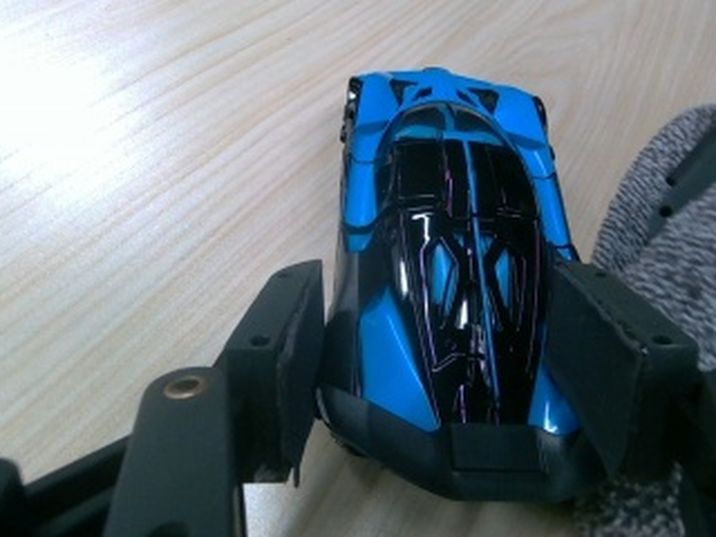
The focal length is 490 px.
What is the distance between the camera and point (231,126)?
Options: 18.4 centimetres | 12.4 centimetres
18.4 centimetres
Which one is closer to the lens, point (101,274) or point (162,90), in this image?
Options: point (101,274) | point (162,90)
point (101,274)
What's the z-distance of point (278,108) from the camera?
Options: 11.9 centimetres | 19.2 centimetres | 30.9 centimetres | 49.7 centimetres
19.2 centimetres
